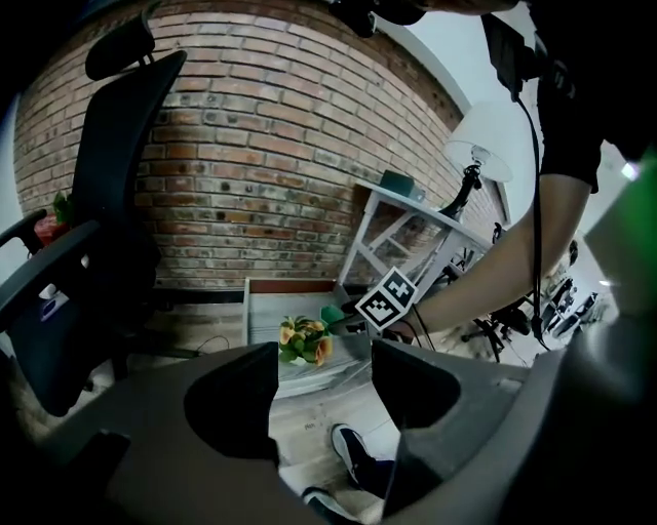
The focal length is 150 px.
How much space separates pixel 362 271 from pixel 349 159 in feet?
2.354

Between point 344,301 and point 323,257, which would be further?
point 323,257

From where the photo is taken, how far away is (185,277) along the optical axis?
602mm

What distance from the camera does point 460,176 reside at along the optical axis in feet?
2.935

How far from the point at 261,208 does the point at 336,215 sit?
346 mm

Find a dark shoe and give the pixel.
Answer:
[354,457]

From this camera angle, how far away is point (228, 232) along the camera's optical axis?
58.3cm

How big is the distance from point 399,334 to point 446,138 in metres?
1.145

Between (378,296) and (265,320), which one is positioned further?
(265,320)

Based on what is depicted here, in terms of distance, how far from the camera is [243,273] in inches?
28.71

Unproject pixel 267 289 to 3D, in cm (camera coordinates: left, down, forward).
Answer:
(20.4, 8.7, 49.3)

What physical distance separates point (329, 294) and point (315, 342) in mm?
321

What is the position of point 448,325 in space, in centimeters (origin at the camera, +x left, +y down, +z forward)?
(-19.7, 10.3, 21.1)

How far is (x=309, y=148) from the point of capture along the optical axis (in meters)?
0.513

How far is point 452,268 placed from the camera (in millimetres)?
1119

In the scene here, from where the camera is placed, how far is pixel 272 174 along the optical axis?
52.6cm

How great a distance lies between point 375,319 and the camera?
10.12 inches

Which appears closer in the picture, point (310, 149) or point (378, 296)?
point (378, 296)
